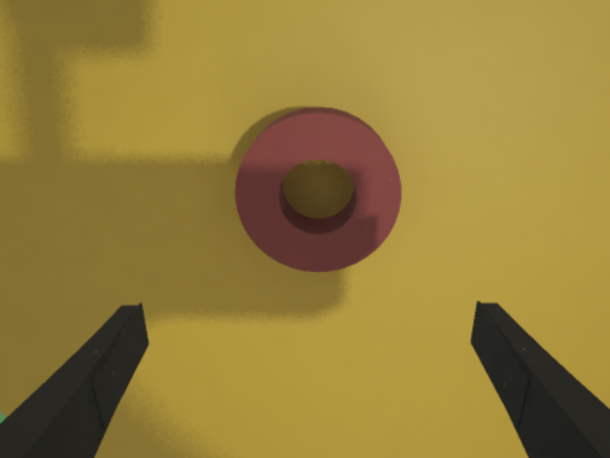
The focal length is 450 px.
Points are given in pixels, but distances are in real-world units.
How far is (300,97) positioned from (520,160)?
0.098m

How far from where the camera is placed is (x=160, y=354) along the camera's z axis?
0.241 meters

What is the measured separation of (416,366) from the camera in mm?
237

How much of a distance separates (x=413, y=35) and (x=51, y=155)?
16.4cm

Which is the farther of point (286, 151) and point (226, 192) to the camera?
point (226, 192)

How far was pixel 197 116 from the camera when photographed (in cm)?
19.4

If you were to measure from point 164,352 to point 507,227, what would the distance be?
0.182 metres

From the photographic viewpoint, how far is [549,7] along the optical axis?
17.3 cm

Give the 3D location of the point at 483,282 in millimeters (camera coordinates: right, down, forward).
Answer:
(86, 25, 217)

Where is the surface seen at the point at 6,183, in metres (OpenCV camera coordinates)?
(-0.137, -0.021, 0.208)

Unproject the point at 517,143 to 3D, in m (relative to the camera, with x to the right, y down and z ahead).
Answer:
(0.090, -0.036, 0.192)

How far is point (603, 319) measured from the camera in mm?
222

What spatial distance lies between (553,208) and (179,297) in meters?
0.181

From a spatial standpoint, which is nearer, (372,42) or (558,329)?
(372,42)

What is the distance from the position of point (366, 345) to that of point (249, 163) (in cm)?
11.4

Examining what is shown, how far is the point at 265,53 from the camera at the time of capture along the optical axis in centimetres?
18.3

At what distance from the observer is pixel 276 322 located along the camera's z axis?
0.756 feet

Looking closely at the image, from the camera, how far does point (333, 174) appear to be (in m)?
0.201

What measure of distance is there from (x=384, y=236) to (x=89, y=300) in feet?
0.497

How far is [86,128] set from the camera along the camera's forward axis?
197 millimetres

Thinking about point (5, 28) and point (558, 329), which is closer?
point (5, 28)
